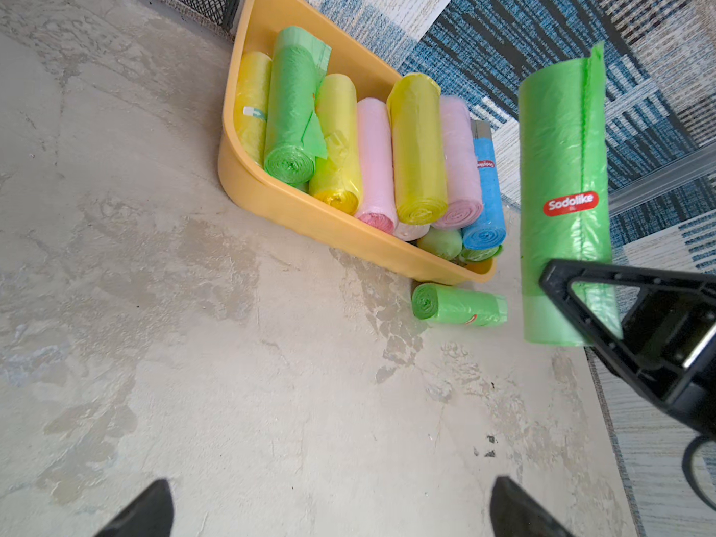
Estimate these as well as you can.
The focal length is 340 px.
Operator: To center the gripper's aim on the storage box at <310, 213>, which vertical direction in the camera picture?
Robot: up
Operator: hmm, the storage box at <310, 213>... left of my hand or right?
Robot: left
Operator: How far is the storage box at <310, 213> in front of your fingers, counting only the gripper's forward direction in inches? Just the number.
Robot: 9.1
